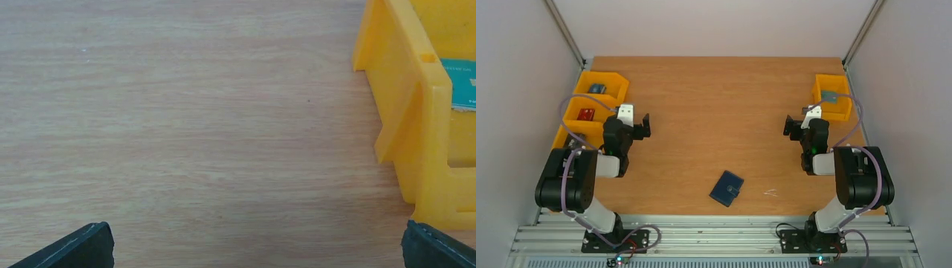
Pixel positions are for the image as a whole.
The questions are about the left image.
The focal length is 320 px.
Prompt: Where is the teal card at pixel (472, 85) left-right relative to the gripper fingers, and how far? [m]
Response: 0.163 metres right

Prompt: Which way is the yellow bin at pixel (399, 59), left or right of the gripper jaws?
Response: Right

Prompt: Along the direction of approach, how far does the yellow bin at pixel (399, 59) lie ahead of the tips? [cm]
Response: 10.7 centimetres

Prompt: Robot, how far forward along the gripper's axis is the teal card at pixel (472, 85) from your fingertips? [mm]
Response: 158 millimetres

